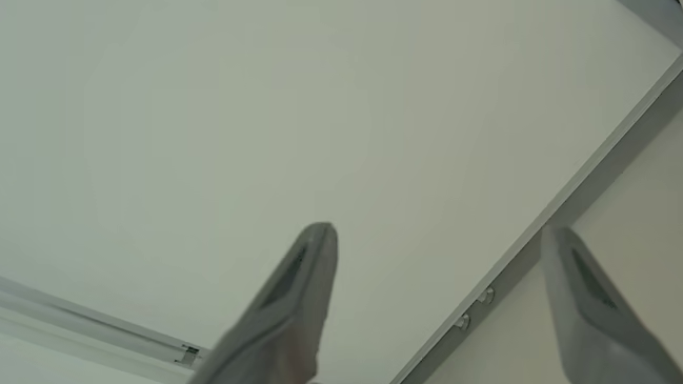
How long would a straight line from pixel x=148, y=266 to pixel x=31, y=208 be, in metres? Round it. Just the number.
0.22
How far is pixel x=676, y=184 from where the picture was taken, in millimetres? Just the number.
723
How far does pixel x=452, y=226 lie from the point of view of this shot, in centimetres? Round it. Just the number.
92
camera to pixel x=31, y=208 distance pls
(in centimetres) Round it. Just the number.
99
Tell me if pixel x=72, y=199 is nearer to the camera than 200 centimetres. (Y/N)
Y
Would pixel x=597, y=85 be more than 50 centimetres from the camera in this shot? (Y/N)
Y
